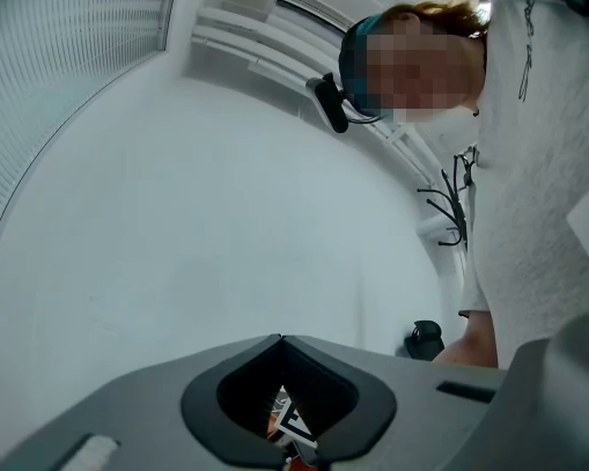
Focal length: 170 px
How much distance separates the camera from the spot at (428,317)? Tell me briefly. Estimated at 140.8 cm.
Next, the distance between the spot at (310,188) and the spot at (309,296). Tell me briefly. Looks like 71.2 cm.
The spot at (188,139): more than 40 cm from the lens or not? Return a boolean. True
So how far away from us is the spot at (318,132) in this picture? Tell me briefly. Depth: 152.7 cm.
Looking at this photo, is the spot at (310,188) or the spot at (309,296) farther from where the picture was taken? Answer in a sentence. The spot at (310,188) is the more distant one.
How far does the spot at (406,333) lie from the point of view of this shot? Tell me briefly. Around 116.6 cm.
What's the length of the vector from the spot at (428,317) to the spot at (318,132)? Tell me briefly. approx 209.8 cm
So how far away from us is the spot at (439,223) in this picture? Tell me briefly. Close to 164.2 cm.
